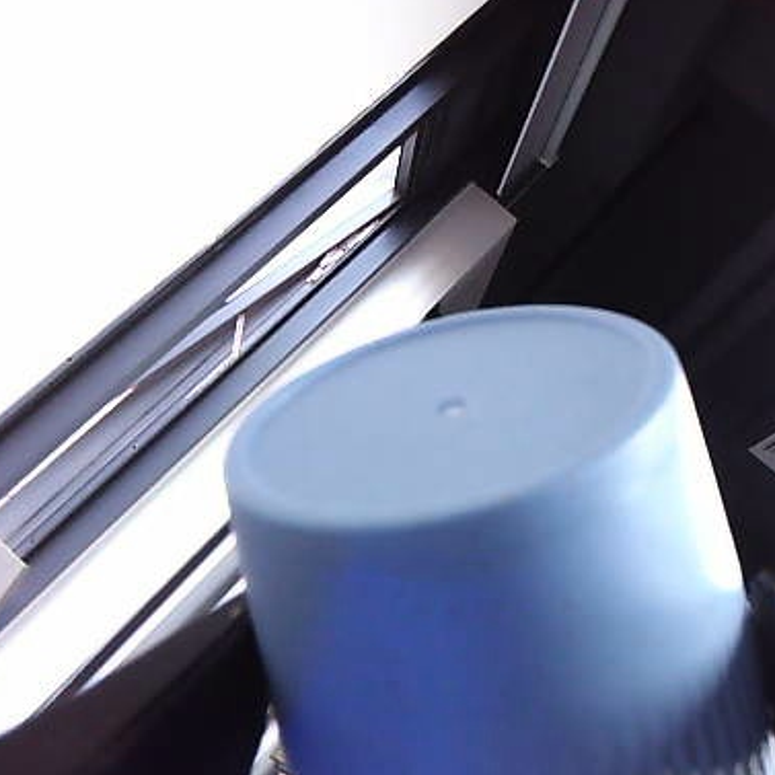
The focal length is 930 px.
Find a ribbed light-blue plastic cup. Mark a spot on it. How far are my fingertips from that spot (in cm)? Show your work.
Where the fingertips would meet: pixel (514, 607), depth ≈ 13.3 cm
Ribbed light-blue plastic cup: pixel (496, 601), depth ≈ 9.3 cm
Ahead = object depth - fingertip depth = 9.3 - 13.3 = -4.0 cm
Right of the fingertips ≈ -0.2 cm
Down from the fingertips ≈ -0.9 cm
Total distance = √(ahead² + right² + down²) = √((-4.0)² + (-0.2)² + (-0.9)²) = 4.1 cm
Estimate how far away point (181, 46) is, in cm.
119.5
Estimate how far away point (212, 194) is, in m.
1.542
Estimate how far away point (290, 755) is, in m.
0.111
